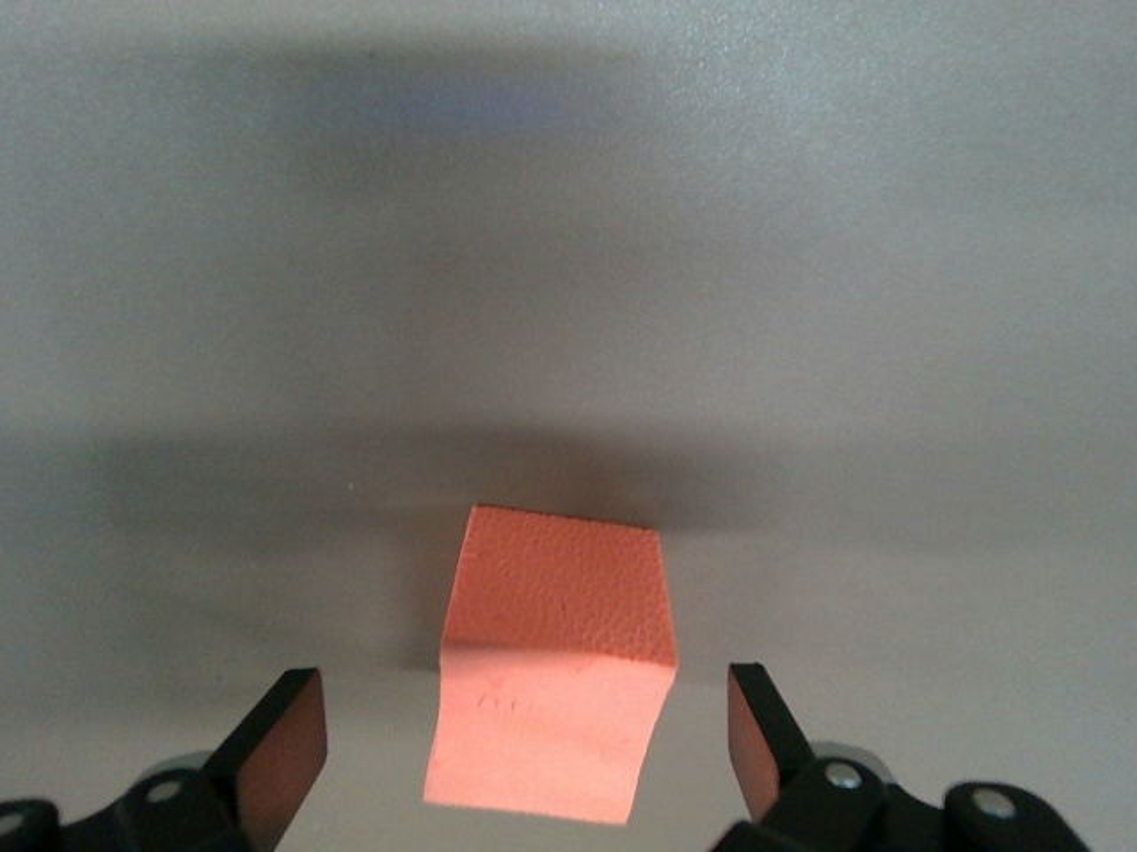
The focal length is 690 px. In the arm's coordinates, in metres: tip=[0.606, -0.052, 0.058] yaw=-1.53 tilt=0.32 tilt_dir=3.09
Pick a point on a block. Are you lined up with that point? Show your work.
Block: pixel (558, 661)
Where the gripper would land: (528, 668)
Offset right in the picture ≈ 0.007 m
Offset up in the picture ≈ 0.003 m
Picture right, in the arm's axes = (cos(yaw), sin(yaw)) = (cos(-1.53), sin(-1.53)) = (0.041, -0.999)
Picture up, in the arm's axes = (-sin(yaw), cos(yaw)) = (0.999, 0.041)
Move = offset right * picture right + offset up * picture up = 0.007 * (0.041, -0.999) + 0.003 * (0.999, 0.041) = (0.003, -0.007) m
New position = tip + move = (0.606, -0.052) + (0.003, -0.007) = (0.609, -0.059) m
Distance to move = sqrt(0.003^2 + (-0.007)^2) = 0.008 m
Lined up (within 0.02 m)? 0.008 < 0.02, so yes
